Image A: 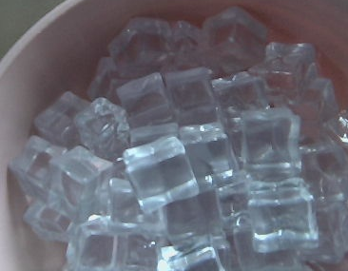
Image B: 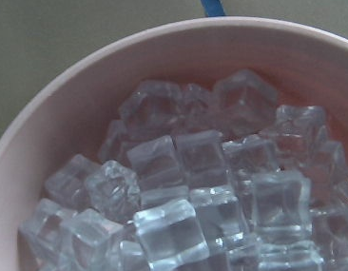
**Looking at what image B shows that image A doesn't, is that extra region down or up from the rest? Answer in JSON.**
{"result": "up"}

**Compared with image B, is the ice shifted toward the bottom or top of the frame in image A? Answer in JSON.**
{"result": "top"}

